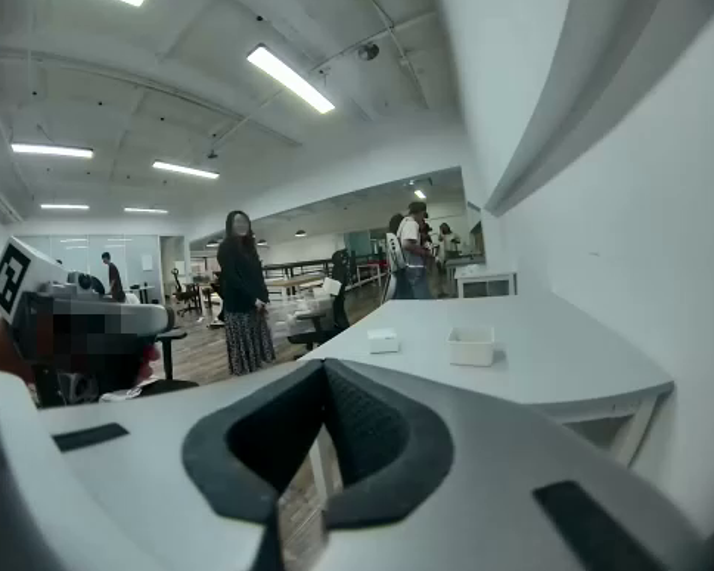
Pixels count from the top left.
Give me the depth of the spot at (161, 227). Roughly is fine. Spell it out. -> fifteen feet
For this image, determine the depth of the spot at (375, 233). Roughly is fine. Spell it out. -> sixteen feet
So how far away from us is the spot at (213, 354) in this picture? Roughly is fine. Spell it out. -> eight feet
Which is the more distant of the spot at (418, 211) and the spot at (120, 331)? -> the spot at (418, 211)
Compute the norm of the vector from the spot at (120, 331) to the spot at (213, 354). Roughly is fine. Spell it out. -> ten feet
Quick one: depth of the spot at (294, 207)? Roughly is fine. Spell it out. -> thirteen feet
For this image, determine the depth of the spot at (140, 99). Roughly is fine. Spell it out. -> five feet
